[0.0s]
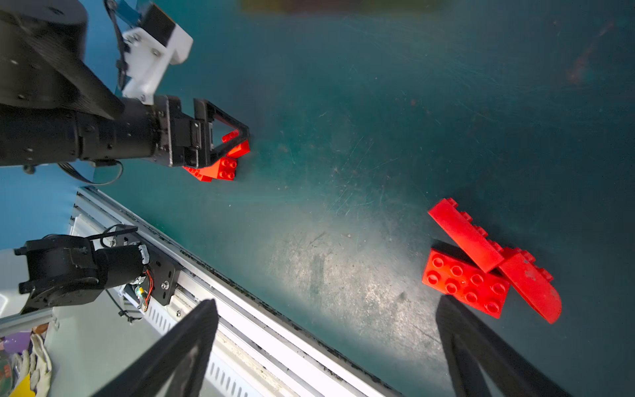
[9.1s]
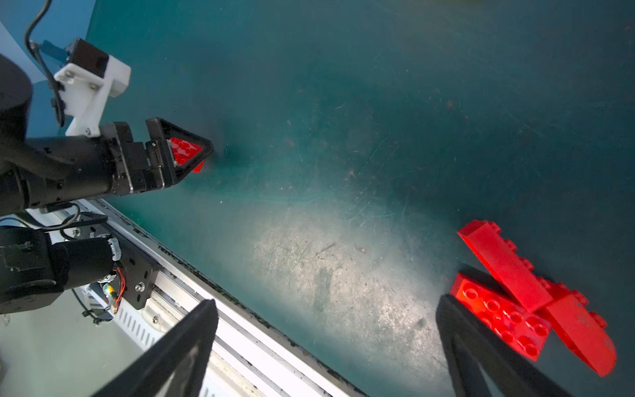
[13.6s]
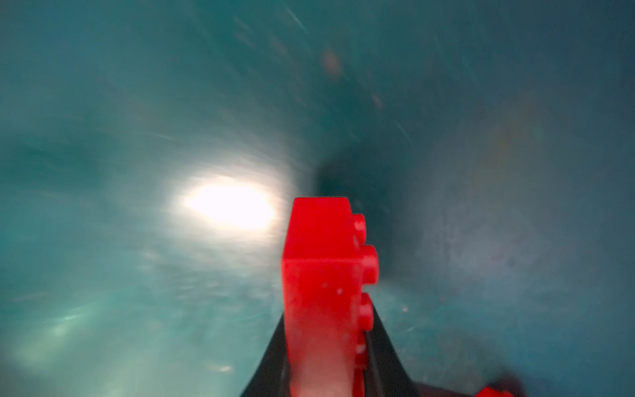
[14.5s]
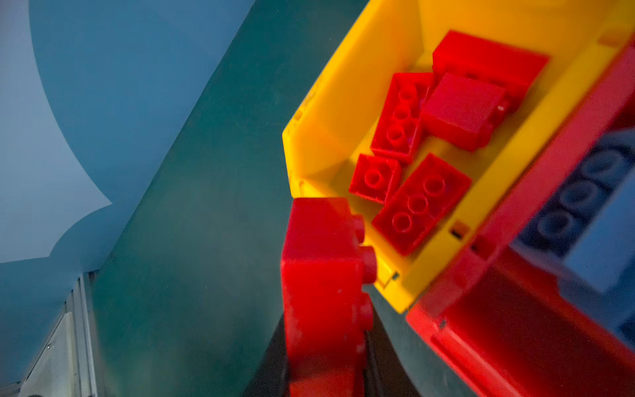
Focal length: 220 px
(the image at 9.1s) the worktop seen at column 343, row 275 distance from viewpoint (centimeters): 24.3
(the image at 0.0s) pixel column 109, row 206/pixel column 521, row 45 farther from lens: pixel column 109, row 206
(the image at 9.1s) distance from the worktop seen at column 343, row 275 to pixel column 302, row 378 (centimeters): 12.1
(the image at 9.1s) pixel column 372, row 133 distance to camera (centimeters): 24.3
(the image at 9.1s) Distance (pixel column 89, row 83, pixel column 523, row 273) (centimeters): 40.0
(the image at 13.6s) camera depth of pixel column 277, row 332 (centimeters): 7.3
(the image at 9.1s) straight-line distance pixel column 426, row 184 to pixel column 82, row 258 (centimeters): 43.7
